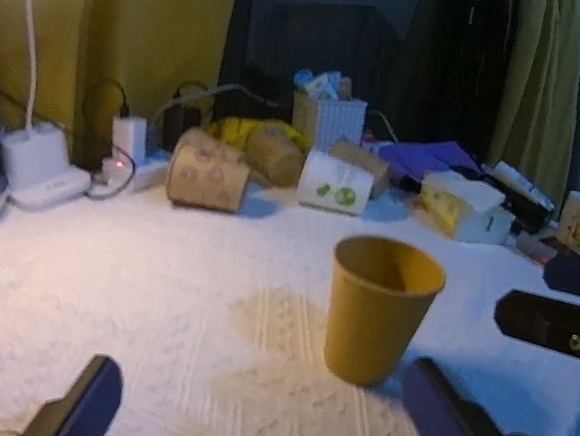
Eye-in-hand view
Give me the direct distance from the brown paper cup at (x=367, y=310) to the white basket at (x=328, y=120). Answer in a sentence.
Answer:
The 3D distance between the brown paper cup at (x=367, y=310) and the white basket at (x=328, y=120) comes to 18.5 inches.
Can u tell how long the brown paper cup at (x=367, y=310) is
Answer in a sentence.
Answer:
Tip to tip, the brown paper cup at (x=367, y=310) measures about 3.7 inches.
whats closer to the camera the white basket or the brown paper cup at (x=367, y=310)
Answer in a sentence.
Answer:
Comparing how far the white basket and the brown paper cup at (x=367, y=310) are from the camera, the nearer is the brown paper cup.
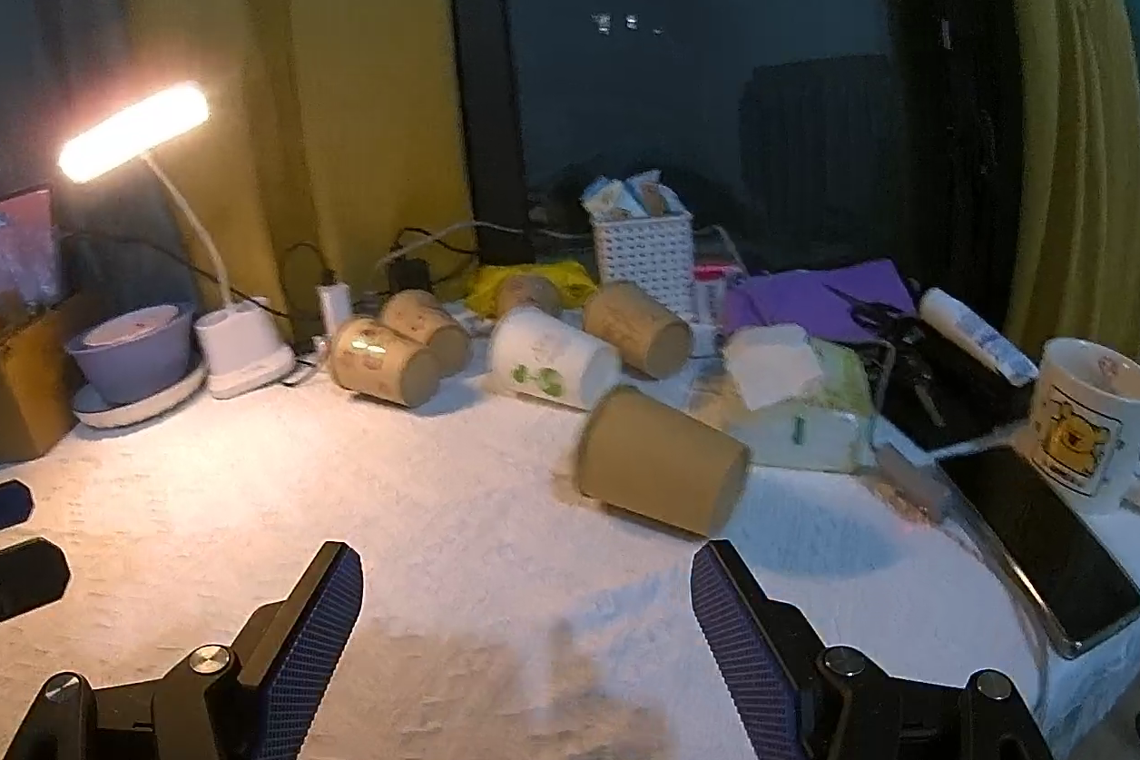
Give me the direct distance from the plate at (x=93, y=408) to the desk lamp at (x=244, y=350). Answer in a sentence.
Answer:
The 3D distance between the plate at (x=93, y=408) and the desk lamp at (x=244, y=350) comes to 7.8 inches.
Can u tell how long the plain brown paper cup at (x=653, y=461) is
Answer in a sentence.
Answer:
Tip to tip, the plain brown paper cup at (x=653, y=461) measures about 3.5 inches.
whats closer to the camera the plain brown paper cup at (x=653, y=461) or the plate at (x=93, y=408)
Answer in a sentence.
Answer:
Comparing how far the plain brown paper cup at (x=653, y=461) and the plate at (x=93, y=408) are from the camera, the nearer is the plain brown paper cup.
